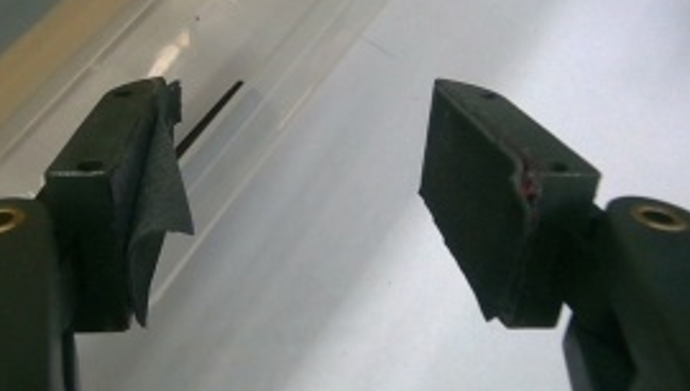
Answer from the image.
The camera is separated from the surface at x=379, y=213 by 224 mm.
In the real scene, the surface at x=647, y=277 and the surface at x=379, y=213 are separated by 155 mm, point to point.
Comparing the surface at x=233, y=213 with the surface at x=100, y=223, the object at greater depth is the surface at x=233, y=213.
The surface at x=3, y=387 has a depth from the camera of 49 mm.
